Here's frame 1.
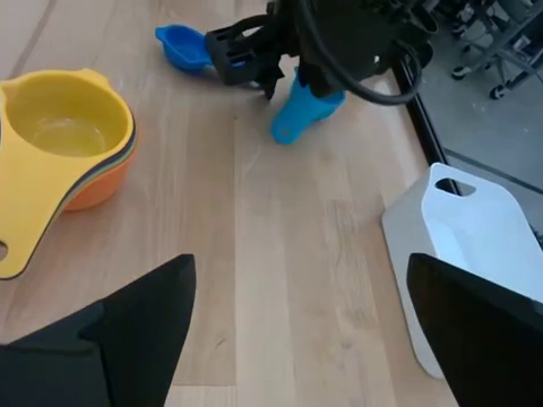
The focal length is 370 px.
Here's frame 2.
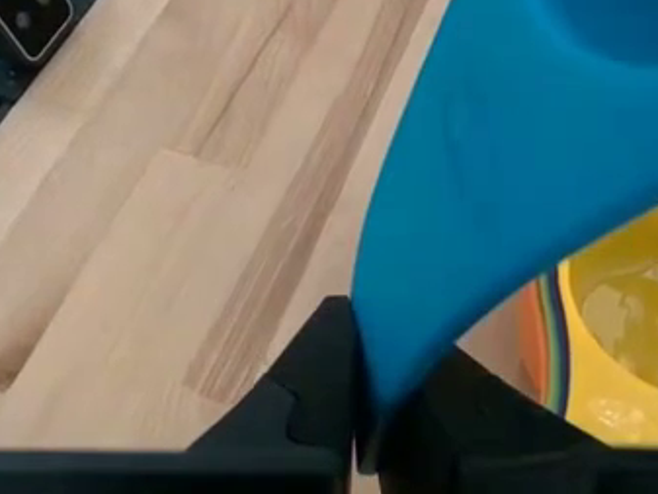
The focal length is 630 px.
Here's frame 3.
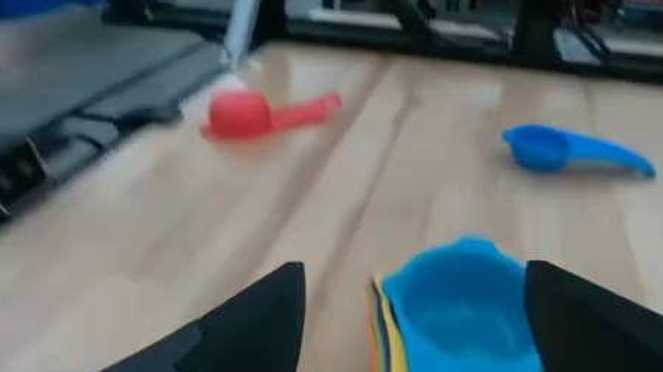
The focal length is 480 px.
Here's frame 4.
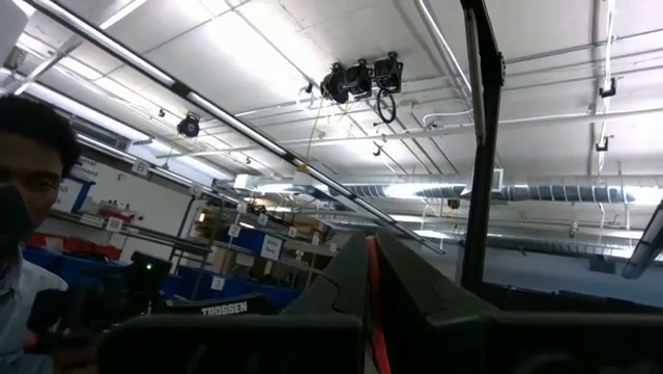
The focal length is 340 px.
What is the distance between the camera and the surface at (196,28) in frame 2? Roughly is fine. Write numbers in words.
thirty-four centimetres

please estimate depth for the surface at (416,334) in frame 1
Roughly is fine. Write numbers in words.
thirty-three centimetres

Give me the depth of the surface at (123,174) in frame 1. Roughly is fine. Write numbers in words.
twenty-five centimetres

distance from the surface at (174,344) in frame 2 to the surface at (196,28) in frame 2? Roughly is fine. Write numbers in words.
eighteen centimetres

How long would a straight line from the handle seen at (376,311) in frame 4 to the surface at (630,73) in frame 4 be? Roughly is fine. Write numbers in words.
two hundred eighty-six centimetres

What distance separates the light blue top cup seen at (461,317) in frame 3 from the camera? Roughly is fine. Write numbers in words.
twenty-one centimetres

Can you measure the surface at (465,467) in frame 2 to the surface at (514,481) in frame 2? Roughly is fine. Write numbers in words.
one centimetre

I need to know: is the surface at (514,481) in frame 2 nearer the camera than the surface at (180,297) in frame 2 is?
yes

